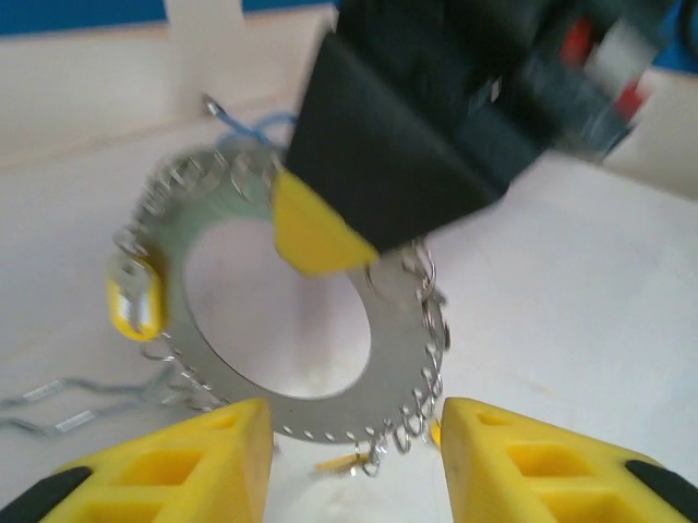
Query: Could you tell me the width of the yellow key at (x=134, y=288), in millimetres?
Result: 22 millimetres
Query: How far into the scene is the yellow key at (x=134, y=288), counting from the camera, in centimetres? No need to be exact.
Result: 18 centimetres
